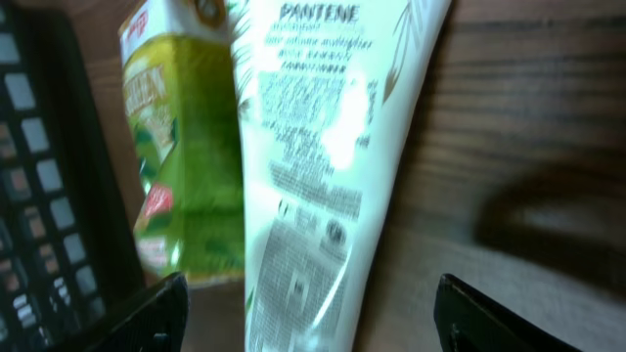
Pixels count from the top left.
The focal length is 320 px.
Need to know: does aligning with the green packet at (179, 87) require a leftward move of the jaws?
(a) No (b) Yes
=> b
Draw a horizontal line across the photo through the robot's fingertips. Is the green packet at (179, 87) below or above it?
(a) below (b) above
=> b
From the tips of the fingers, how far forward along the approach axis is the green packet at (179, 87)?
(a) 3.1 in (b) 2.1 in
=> b
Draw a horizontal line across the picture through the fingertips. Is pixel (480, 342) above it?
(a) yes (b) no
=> b
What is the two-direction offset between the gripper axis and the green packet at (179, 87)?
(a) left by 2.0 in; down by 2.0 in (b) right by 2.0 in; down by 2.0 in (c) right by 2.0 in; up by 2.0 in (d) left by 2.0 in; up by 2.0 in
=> d
